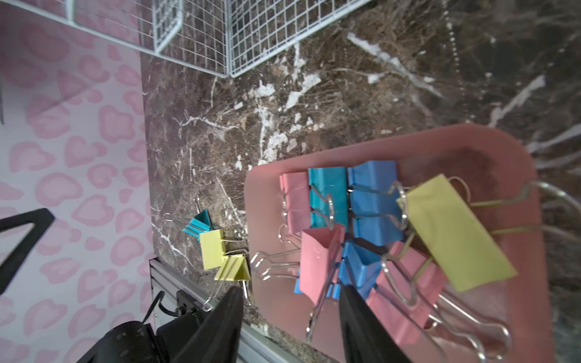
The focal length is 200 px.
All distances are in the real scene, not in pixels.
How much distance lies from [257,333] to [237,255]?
0.320 feet

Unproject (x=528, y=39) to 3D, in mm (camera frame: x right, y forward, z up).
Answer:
(122, 103, 67)

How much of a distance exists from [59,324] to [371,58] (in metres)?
0.751

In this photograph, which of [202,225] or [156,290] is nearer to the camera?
[202,225]

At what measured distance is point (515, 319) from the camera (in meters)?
0.111

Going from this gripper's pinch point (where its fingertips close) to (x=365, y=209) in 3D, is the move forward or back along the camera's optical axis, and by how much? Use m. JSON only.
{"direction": "forward", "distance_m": 0.044}

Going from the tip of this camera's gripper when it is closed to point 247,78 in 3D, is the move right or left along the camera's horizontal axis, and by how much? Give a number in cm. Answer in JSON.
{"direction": "left", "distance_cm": 5.0}

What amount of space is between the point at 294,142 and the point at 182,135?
281 mm

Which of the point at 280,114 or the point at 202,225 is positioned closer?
the point at 280,114

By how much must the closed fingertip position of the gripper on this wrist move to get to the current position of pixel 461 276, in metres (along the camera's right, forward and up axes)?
(0.083, 0.003, 0.008)

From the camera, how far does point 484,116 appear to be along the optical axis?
11.4cm

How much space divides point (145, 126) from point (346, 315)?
2.094ft

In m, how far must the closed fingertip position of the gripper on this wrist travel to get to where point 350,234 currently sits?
0.076

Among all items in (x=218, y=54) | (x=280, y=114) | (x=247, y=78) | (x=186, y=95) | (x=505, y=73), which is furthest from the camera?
(x=186, y=95)

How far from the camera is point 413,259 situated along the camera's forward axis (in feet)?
0.410

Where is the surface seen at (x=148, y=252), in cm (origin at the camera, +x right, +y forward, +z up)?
(-39.7, 57.7, -18.7)

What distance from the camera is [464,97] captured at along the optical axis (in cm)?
12.0

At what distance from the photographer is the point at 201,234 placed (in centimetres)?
30.3

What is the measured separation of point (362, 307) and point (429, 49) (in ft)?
0.485

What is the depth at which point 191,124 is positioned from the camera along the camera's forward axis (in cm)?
35.9

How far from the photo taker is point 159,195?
49.9cm

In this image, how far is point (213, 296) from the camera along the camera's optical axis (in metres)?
0.339

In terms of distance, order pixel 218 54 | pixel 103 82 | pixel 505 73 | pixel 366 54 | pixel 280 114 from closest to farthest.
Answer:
pixel 505 73, pixel 366 54, pixel 280 114, pixel 218 54, pixel 103 82

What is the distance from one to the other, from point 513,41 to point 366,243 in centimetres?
12.9

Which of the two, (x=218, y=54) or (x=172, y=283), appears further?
(x=172, y=283)

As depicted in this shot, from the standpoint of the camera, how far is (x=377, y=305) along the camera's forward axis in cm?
12.5

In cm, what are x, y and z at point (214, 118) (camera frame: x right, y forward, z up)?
(-11.1, 30.8, 9.0)
